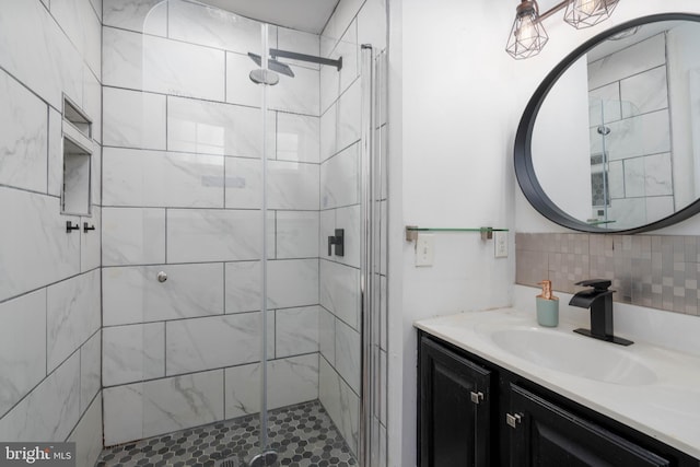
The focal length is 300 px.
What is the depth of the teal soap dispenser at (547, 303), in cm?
109.4
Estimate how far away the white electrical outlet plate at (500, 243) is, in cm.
133.6
